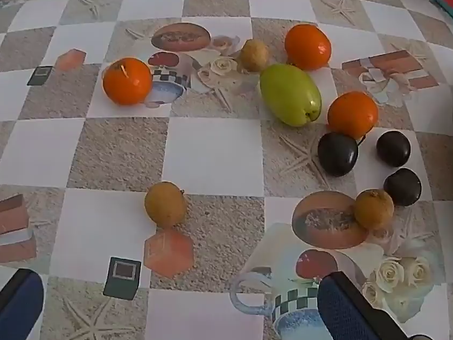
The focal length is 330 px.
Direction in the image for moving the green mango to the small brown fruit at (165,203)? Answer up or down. down
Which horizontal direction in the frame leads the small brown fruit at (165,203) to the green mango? right
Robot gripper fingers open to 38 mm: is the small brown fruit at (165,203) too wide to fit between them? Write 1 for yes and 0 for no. 0
